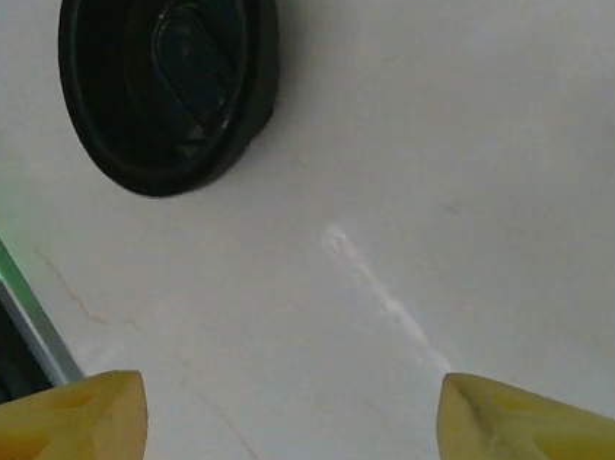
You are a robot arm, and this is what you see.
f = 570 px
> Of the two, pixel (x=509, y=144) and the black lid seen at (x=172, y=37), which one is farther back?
black lid seen at (x=172, y=37)
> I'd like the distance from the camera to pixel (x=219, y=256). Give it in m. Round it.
0.20
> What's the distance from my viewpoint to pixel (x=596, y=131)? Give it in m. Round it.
0.14
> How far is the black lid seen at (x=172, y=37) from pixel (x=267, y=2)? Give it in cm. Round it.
5
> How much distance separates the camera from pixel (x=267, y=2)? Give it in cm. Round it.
15
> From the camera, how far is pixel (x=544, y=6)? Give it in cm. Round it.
14
